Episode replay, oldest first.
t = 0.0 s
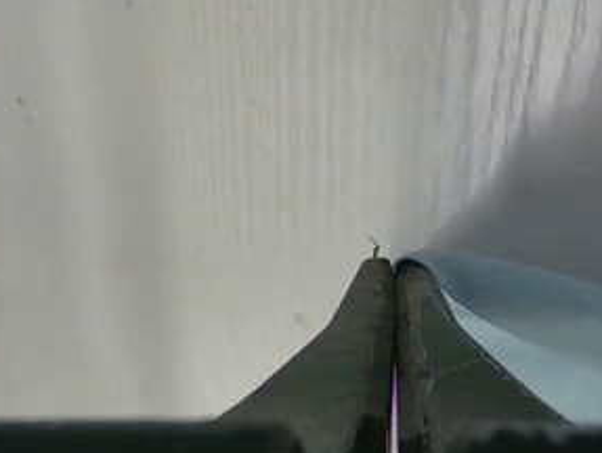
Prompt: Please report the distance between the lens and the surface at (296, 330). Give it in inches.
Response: 8.7

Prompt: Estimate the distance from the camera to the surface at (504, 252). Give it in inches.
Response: 6.9

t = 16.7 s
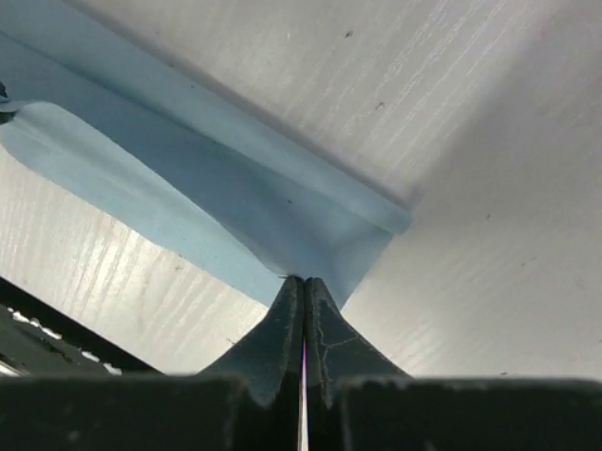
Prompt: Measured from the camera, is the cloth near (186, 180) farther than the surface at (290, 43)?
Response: Yes.

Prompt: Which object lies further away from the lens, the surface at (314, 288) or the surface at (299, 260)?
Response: surface at (299, 260)

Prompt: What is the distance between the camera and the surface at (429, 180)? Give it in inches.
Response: 5.6

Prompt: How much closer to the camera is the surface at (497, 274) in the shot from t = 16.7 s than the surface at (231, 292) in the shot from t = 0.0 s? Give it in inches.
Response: 3.0

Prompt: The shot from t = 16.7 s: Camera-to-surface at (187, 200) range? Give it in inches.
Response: 6.3

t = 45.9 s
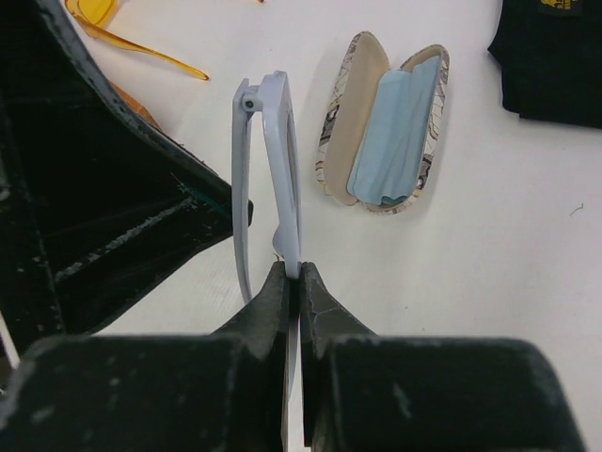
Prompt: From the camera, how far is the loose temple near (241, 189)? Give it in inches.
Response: 4.9

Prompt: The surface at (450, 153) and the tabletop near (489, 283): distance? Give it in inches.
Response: 4.7

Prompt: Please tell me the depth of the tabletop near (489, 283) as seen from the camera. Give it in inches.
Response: 11.7

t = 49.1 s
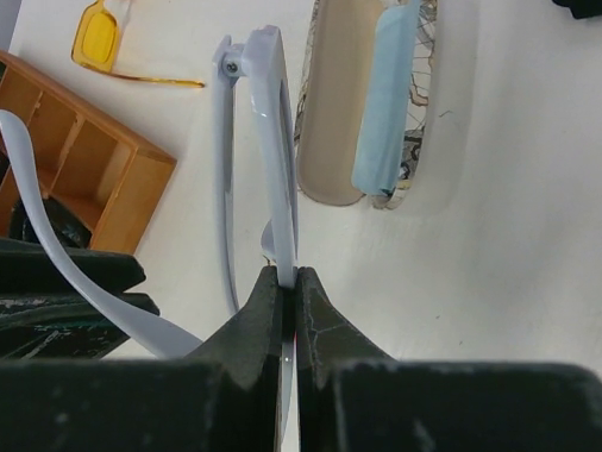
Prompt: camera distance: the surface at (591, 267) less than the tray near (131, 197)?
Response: Yes.

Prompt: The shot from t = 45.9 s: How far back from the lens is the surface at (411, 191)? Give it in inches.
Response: 10.7

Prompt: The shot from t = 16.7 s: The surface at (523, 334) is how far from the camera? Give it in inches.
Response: 6.4

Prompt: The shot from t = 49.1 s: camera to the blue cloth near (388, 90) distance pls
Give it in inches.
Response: 12.9

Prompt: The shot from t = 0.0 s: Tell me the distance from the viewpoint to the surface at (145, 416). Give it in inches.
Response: 10.8

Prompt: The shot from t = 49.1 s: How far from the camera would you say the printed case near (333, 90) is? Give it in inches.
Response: 12.7

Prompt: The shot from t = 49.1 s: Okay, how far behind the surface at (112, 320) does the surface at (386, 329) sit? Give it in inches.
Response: 6.3

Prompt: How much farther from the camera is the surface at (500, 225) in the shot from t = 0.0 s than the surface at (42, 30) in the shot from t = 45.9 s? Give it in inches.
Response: 4.3

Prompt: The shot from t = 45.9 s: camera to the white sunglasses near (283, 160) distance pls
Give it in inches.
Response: 3.8

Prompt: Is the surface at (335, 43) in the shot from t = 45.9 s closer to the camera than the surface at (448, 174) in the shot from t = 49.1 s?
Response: No.

